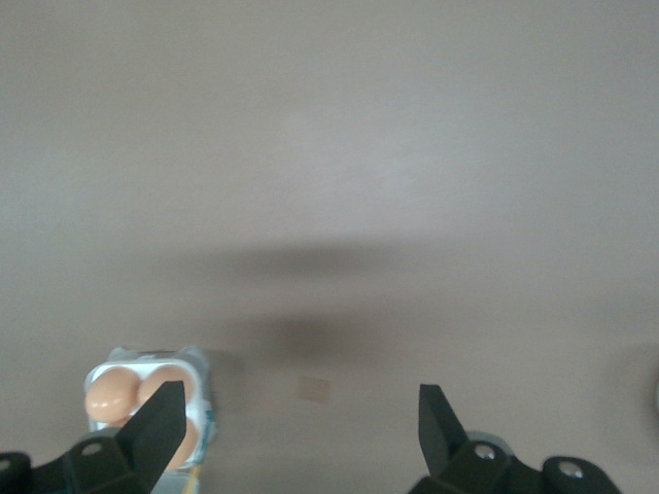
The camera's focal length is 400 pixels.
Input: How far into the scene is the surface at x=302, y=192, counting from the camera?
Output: Estimated at 35.8 cm.
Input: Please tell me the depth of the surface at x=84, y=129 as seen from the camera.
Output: Close to 36.1 cm.
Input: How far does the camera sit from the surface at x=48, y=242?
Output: It's 37.1 cm away.
